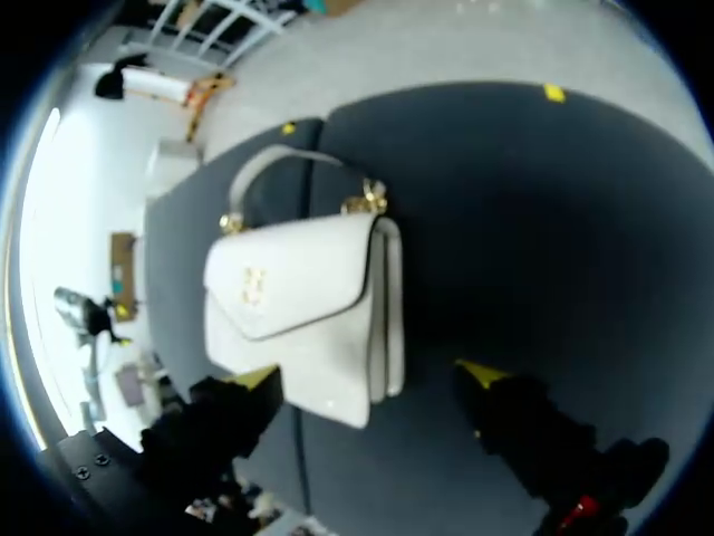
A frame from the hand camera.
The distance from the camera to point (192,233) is 36 centimeters.
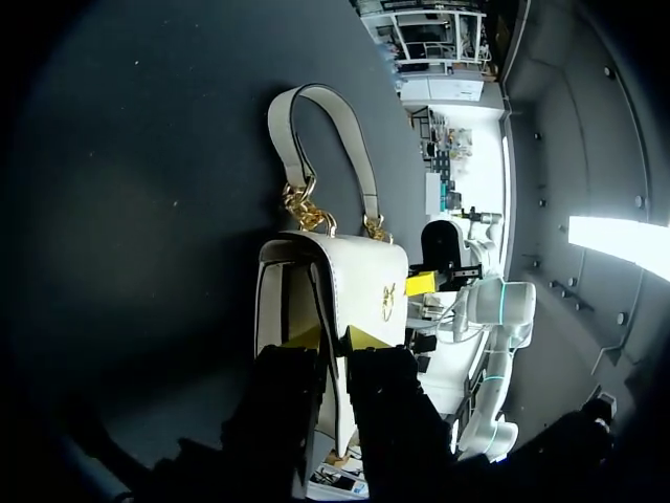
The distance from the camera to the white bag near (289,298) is 11 centimeters.
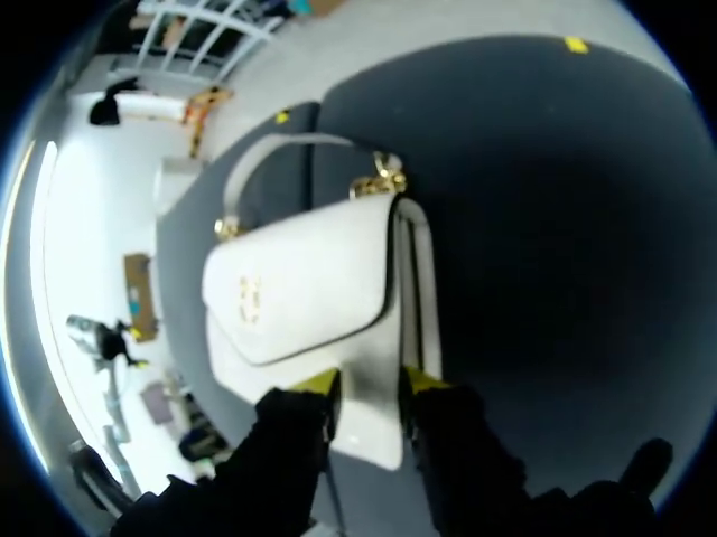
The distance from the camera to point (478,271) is 12 centimeters.
